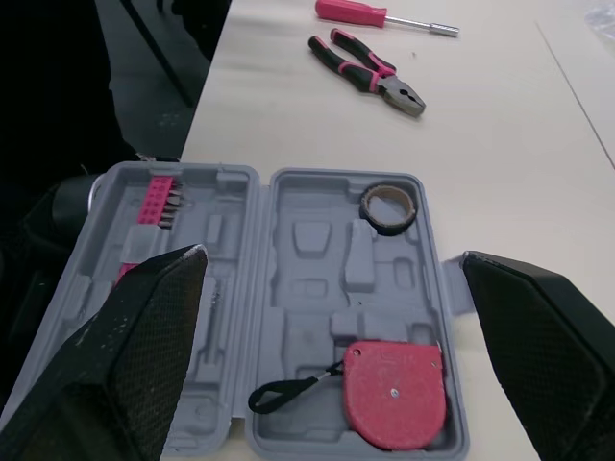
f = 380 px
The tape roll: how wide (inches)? around 1.7 inches
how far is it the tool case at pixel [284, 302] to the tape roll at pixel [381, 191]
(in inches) around 4.5 inches
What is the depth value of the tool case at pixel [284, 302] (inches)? around 9.8 inches
